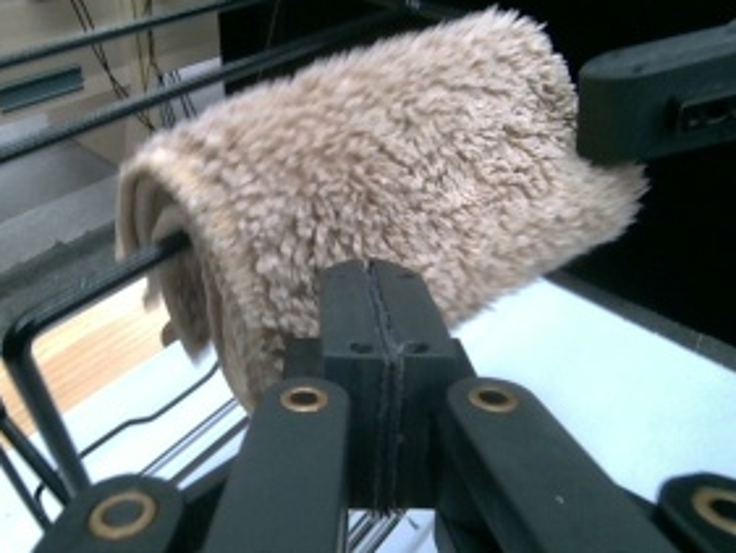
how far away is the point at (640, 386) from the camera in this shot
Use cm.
Somewhere near 44.8 cm.
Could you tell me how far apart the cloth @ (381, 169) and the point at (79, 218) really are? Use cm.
About 154.8 cm.
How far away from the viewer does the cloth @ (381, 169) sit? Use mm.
Around 140 mm.
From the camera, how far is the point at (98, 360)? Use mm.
About 414 mm.
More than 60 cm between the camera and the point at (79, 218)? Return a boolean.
True
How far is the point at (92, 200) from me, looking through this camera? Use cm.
The depth is 153.4 cm.
